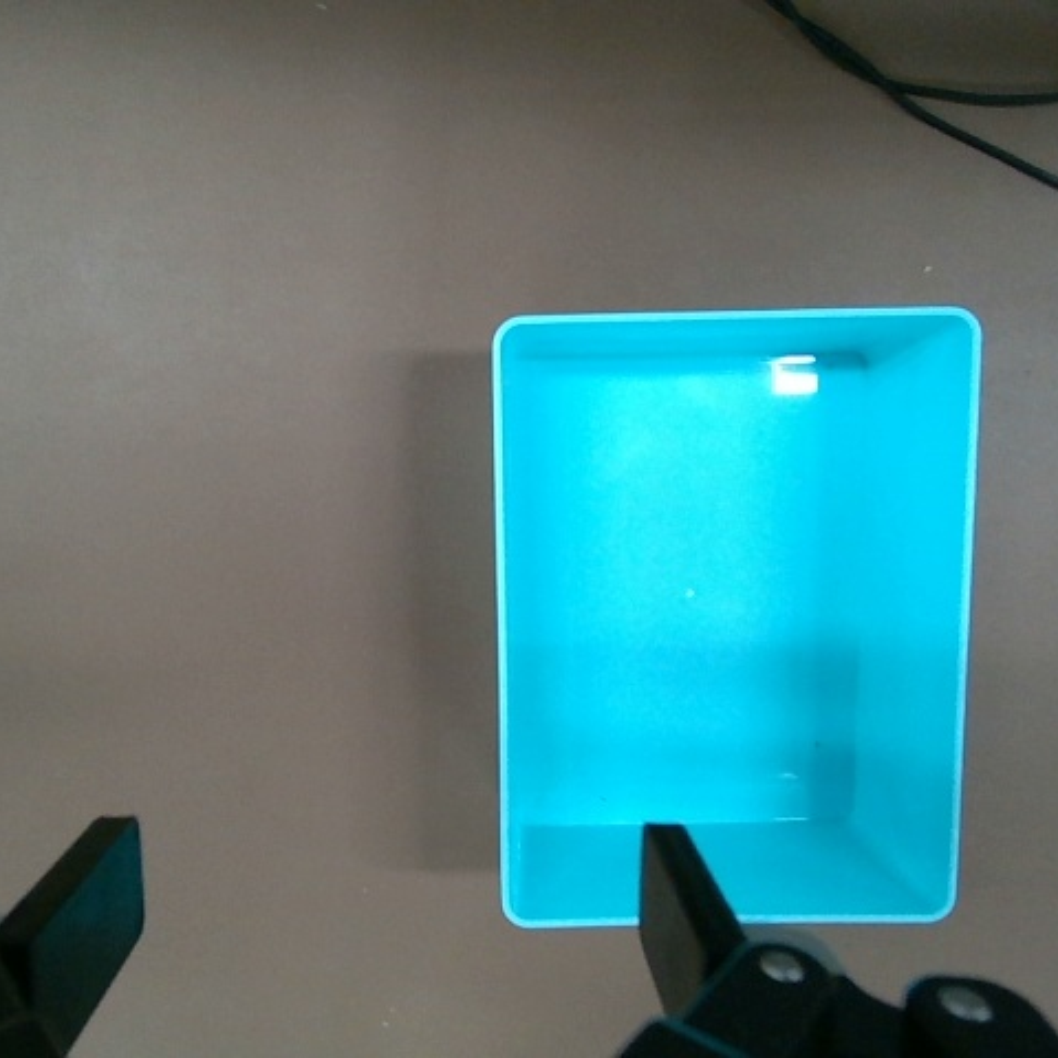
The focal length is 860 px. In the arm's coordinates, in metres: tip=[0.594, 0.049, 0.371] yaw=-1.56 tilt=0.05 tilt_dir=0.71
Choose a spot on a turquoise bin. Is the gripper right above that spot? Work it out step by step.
Turquoise bin: at (737, 490)
Going straight down, the gripper lands at: (451, 581)
Error right in the image ≈ 0.178 m
Error up in the image ≈ 0.055 m
Image right, in the arm's axes = (cos(yaw), sin(yaw)) = (cos(-1.56), sin(-1.56)) = (0.011, -1.000)
Image up, in the arm's axes = (-sin(yaw), cos(yaw)) = (1.000, 0.011)
Move = error right × image right + error up × image up = 0.178 × (0.011, -1.000) + 0.055 × (1.000, 0.011) = (0.057, -0.177) m
Target = tip + move = (0.594, 0.049) + (0.057, -0.177) = (0.651, -0.128) m
Distance to move = √(0.057² + (-0.177)²) = 0.186 m
Lined up (within 0.02 m)? 0.186 ≥ 0.02, so no
